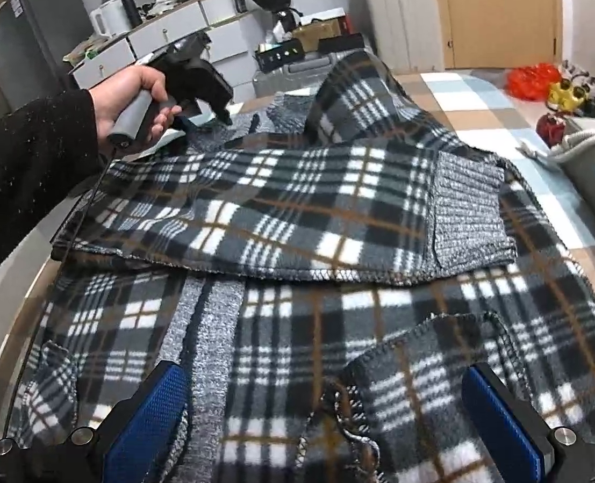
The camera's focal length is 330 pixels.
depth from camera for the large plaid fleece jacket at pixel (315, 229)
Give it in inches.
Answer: Depth: 9 inches.
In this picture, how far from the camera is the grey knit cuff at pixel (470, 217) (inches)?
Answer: 8 inches or so.
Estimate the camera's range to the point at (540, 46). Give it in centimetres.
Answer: I'd estimate 131 centimetres.
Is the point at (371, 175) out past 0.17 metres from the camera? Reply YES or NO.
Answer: YES
